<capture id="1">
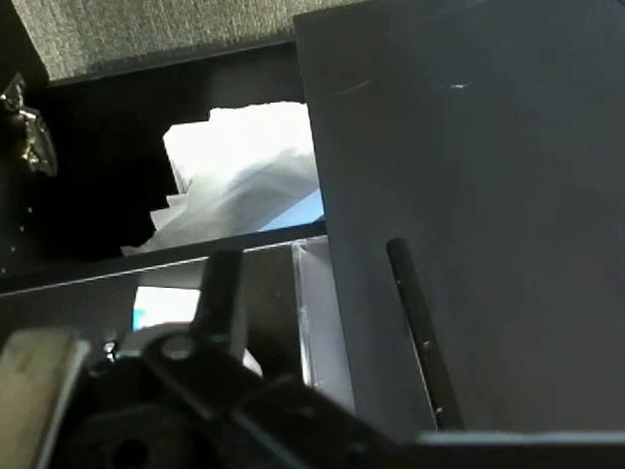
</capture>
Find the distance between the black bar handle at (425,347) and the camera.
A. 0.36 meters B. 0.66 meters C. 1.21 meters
A
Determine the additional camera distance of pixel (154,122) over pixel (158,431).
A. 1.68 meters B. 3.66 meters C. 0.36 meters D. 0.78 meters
D
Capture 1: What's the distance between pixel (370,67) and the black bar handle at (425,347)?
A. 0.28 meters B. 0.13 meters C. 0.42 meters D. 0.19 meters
C
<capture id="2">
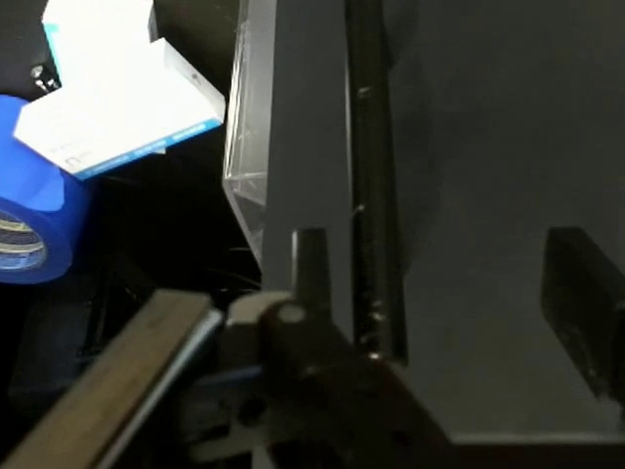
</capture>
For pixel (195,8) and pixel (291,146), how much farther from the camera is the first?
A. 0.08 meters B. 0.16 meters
B
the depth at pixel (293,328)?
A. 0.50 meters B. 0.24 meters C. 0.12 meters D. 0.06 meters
C
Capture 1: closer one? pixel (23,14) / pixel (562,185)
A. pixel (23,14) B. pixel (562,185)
B
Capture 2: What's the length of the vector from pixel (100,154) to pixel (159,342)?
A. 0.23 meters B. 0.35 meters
B
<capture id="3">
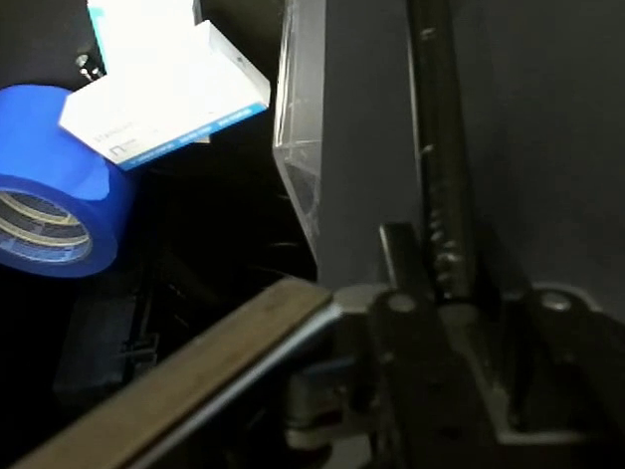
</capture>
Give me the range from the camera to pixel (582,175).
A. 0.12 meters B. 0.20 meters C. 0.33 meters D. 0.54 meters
B
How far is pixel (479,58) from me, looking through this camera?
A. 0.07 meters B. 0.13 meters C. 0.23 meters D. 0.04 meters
C
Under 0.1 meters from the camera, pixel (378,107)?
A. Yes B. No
B
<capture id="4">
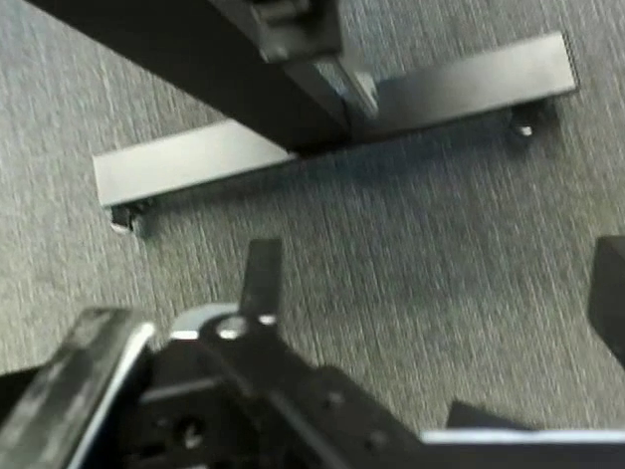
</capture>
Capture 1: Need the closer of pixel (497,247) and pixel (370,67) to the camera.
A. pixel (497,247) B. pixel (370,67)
A
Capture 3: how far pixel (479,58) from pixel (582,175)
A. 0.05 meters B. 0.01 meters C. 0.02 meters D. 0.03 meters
A
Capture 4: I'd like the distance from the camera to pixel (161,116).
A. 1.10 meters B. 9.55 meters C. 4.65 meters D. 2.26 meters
A
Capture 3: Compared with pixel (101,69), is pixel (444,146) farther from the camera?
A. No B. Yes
A
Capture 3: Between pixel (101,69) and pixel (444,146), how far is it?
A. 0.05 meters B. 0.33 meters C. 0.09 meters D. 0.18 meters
B
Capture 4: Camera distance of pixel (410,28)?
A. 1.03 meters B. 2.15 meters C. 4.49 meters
A
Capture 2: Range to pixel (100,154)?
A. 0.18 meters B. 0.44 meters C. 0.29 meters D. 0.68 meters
B
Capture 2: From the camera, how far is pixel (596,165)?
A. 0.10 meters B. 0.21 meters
B
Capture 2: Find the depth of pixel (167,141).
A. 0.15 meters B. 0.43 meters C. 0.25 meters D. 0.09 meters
B
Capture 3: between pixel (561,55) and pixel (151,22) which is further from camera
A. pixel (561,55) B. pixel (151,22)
B
